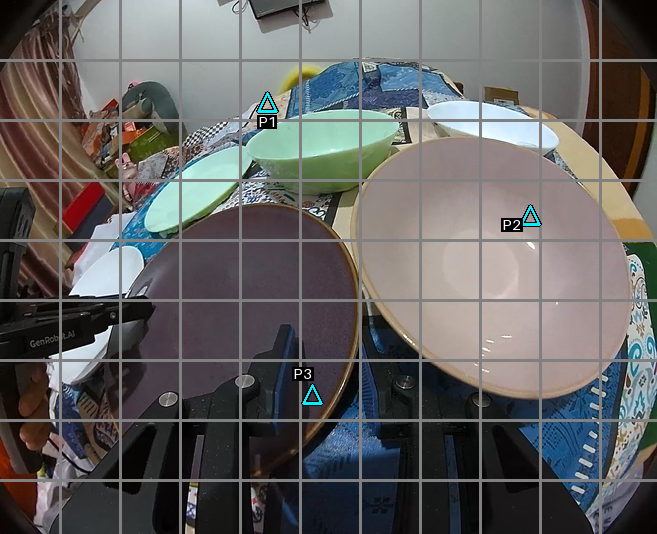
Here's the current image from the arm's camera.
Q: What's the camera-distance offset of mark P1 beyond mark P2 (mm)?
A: 606 millimetres
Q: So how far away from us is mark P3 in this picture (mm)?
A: 101 millimetres
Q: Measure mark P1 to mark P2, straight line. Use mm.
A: 883 millimetres
